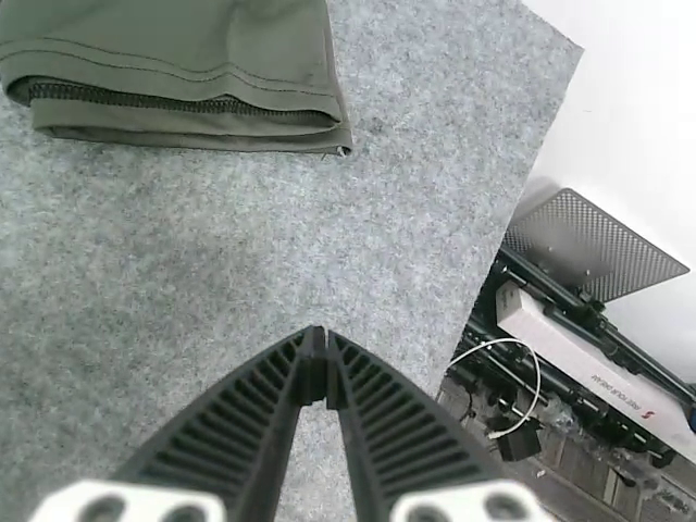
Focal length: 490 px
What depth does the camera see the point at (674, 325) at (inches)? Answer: 27.8
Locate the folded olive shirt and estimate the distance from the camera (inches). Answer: (175, 65), 8.8 inches
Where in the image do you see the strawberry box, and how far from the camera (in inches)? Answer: strawberry box not visible
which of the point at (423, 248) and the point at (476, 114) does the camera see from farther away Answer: point at (476, 114)
